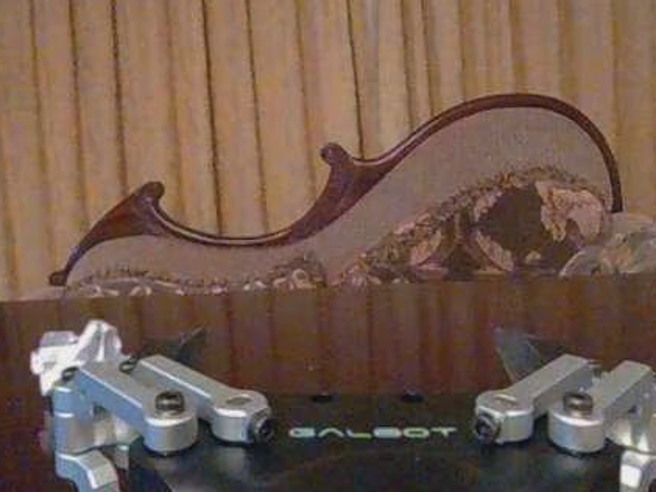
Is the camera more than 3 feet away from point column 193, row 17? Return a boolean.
True

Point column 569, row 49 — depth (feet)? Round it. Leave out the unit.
7

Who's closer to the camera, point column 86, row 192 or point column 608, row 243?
point column 608, row 243

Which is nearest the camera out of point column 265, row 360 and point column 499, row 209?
point column 265, row 360

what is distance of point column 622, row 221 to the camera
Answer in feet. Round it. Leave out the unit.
5

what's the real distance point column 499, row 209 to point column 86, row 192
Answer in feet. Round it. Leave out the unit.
5

